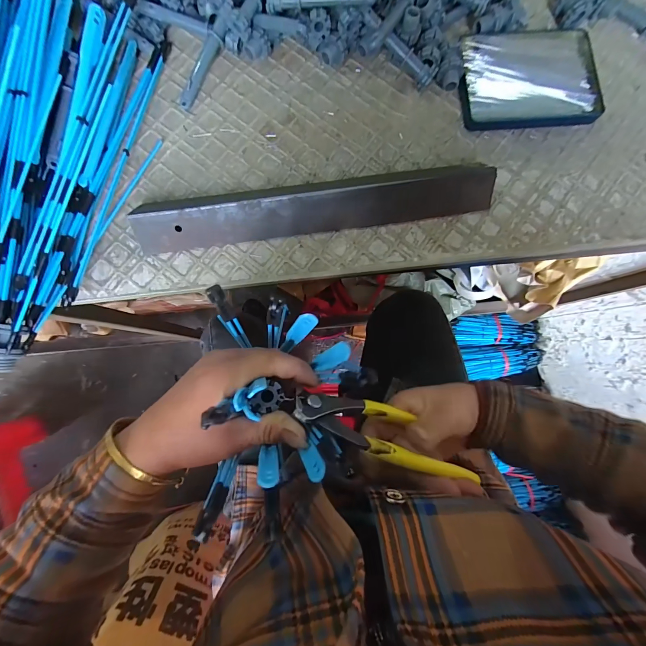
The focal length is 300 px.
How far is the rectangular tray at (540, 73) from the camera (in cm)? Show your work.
Opposite edges: (458, 85), (600, 85)
Actual span ≈ 13.8 cm
Span in the image = 600 - 458 = 142 px
Distance from the camera = focal length * actual span / span in the image = 300 * 13.8 / 142 = 29.2 cm
